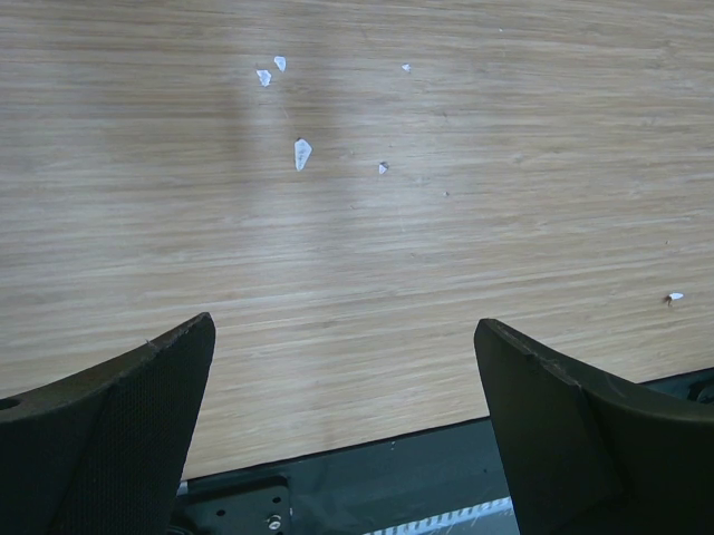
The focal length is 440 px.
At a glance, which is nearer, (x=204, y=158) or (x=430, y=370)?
(x=204, y=158)

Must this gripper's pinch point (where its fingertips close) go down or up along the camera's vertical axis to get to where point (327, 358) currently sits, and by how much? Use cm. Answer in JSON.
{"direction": "down", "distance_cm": 4.1}

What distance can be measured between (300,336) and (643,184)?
10.36 inches

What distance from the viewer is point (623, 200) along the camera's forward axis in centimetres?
31.0

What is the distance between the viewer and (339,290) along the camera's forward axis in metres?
0.274

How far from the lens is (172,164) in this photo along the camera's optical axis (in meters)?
0.216

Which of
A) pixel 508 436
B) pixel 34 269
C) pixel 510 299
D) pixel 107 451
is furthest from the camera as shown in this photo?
pixel 510 299

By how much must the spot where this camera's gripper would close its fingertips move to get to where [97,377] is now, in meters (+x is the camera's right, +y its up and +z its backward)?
(-0.051, -0.004, 0.058)

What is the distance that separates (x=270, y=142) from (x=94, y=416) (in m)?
0.173

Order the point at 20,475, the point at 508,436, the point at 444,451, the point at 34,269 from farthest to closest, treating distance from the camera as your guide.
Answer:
the point at 444,451, the point at 34,269, the point at 508,436, the point at 20,475

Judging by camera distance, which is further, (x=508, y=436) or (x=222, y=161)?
(x=222, y=161)

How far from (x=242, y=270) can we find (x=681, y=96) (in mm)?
304

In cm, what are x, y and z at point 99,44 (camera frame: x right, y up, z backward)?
(-11.2, 9.8, -18.7)

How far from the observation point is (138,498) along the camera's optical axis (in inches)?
3.74

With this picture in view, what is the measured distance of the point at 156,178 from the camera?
21.7 cm

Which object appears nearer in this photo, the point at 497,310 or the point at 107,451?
the point at 107,451

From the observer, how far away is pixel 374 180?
0.819 feet

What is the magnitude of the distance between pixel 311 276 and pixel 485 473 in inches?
10.44

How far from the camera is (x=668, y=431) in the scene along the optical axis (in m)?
0.060

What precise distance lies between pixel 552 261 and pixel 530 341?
22.1cm

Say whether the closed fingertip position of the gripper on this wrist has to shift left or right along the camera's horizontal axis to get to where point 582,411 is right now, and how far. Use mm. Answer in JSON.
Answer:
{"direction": "right", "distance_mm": 46}

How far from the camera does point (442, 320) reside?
309 mm

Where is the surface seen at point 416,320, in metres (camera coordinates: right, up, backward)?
(0.040, -0.035, -0.302)

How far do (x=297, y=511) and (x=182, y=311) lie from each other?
0.658ft

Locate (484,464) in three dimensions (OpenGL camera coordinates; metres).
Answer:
(0.113, -0.174, -0.389)

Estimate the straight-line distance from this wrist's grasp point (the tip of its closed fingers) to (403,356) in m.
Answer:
0.172

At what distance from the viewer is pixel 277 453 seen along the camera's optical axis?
1.039ft
